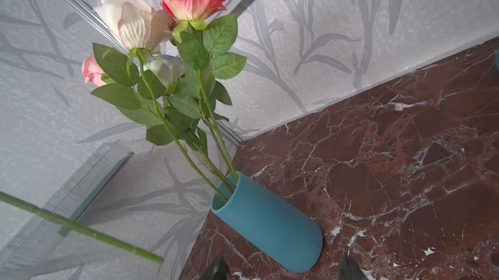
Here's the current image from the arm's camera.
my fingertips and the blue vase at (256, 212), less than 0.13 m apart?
No
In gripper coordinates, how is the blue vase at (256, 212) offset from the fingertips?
0.031 m to the left, 0.176 m down and 0.208 m forward
